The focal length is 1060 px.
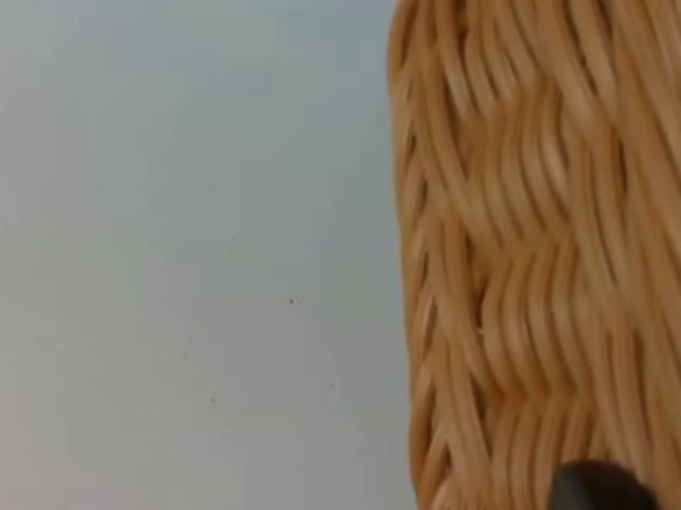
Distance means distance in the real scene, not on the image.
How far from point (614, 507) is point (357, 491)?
22.5 centimetres

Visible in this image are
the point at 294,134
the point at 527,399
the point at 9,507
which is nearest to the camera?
the point at 527,399

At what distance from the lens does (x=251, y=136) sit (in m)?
0.337

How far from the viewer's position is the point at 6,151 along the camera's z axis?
290 mm

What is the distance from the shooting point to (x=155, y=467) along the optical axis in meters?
0.290

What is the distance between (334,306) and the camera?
0.336 metres

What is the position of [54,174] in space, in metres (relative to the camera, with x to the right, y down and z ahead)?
(-0.081, -0.023, 0.297)

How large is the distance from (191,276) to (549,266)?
185mm

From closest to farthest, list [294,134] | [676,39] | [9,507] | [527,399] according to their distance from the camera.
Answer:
[676,39], [527,399], [9,507], [294,134]

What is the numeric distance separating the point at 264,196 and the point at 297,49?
0.057 meters

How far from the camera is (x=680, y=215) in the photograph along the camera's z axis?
0.376ft

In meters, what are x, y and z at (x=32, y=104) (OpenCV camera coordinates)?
(-0.088, -0.043, 0.298)

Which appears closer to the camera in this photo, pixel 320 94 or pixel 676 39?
pixel 676 39

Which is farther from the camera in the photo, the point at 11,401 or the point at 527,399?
the point at 11,401

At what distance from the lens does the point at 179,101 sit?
32.6 centimetres

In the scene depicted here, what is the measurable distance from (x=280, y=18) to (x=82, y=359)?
0.138 metres

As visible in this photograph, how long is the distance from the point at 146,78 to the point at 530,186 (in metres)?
0.200

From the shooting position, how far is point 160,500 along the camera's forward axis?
0.948 ft

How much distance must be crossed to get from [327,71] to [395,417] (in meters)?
0.118

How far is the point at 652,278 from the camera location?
11.6 cm

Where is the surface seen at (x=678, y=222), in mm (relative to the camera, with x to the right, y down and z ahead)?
(35, -3, 115)

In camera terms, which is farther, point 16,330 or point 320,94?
point 320,94

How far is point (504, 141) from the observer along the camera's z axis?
0.149 m
